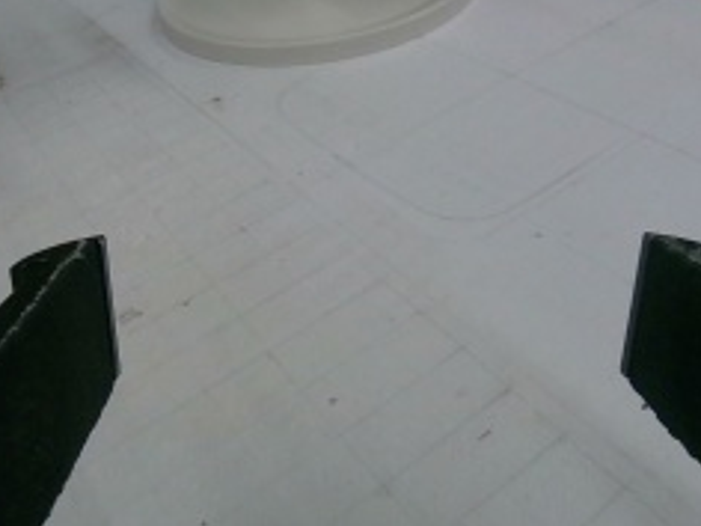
For the log: distance between the surface at 60,396 and the surface at 114,28?
Best guess: 15.4 inches.
Work out how far the surface at 340,34 is from the camera's viewpoint.
I'd estimate 13.5 inches.
Estimate the distance between the camera and the surface at 155,99.
Estimated at 13.2 inches.
Report the depth value at the surface at 114,28.
It's roughly 16.1 inches from the lens.
